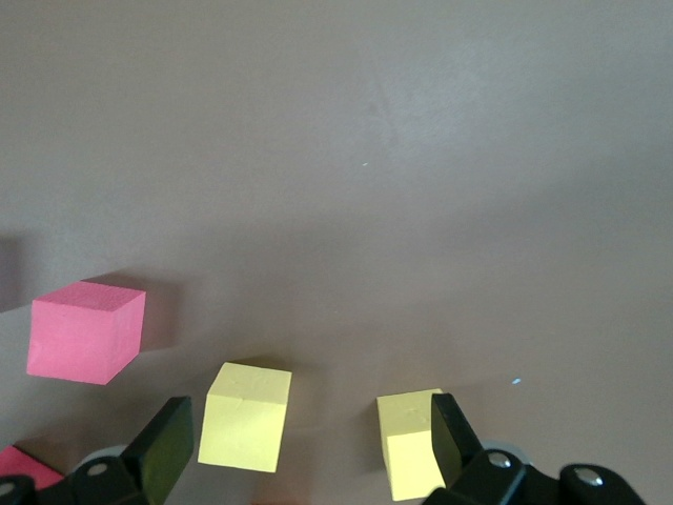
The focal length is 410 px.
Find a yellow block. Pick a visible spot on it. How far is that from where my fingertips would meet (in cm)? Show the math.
Where the fingertips would meet: pixel (312, 402), depth ≈ 16.4 cm
Yellow block: pixel (246, 402), depth ≈ 31.5 cm
Forward = object depth - fingertip depth = 31.5 - 16.4 = 15.1 cm
Right of the fingertips ≈ -6.1 cm
Down from the fingertips ≈ 5.5 cm
Total distance = √(forward² + right² + down²) = √(15.1² + (-6.1)² + 5.5²) = 17.2 cm
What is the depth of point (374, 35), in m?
0.327
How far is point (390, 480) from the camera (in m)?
0.334
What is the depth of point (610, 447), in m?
0.399
